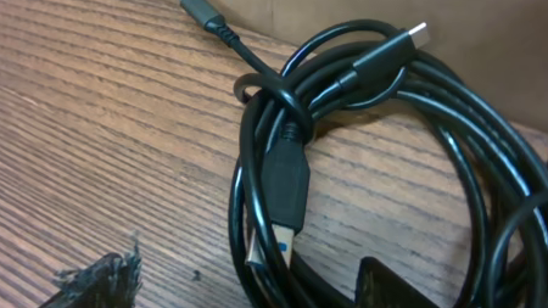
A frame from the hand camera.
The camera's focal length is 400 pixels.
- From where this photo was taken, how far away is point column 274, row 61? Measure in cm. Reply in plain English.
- About 18.1 cm.
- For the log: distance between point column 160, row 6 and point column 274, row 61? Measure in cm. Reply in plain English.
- They're about 7.5 cm apart.
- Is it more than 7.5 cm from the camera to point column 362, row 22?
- Yep.
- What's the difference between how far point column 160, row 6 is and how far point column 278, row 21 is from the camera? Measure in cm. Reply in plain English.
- 3.0 cm.
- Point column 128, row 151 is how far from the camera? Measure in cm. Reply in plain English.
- 16.9 cm.
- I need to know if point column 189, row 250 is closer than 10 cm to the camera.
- Nope.
